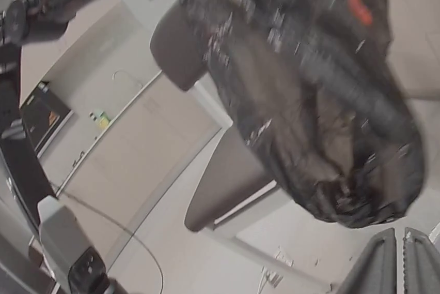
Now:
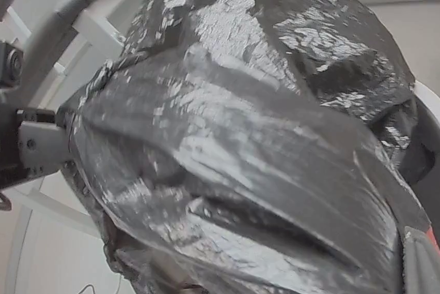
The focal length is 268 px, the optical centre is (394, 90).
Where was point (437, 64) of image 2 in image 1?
out of view
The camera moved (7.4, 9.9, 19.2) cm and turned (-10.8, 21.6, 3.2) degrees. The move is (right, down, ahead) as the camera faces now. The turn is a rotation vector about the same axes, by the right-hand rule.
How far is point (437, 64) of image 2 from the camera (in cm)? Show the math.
Match in image 1: out of view, so can't triangulate
Estimated depth ≈ 54.5 cm
